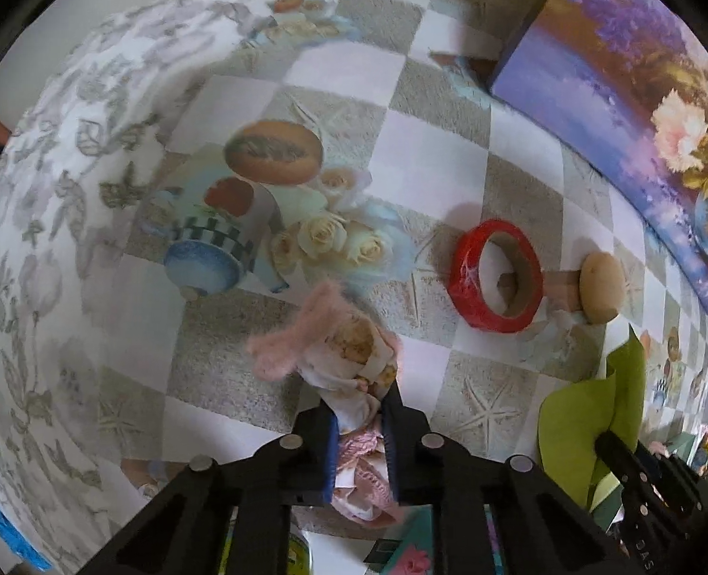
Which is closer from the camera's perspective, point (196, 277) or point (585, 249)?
point (196, 277)

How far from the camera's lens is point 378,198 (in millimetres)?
142

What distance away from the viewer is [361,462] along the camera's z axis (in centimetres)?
9.9

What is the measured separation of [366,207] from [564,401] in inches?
6.70

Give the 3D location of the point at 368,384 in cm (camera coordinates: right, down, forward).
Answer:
(0.5, 3.4, 9.9)

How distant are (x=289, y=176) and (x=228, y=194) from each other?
0.032m

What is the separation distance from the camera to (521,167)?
0.517ft

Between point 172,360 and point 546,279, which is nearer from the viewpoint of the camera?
point 172,360

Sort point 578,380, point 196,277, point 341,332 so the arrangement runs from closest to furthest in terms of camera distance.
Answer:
1. point 341,332
2. point 196,277
3. point 578,380

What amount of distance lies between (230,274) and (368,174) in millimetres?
84

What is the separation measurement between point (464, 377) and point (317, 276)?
0.090 m

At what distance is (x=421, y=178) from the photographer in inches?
5.75

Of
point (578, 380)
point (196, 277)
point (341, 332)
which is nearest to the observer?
point (341, 332)

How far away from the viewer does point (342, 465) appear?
9.6cm

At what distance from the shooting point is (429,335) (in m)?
0.138

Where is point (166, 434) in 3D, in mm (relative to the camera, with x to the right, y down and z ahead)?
(-99, 74, 115)

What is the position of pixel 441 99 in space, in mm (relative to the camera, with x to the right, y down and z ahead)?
(56, -123, 155)

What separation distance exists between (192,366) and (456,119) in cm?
20.5

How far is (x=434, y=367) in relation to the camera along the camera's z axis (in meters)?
0.137

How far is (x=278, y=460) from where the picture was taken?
66 mm

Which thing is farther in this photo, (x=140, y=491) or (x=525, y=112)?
(x=525, y=112)

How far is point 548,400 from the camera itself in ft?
0.473

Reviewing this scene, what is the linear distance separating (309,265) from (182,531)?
0.116 meters
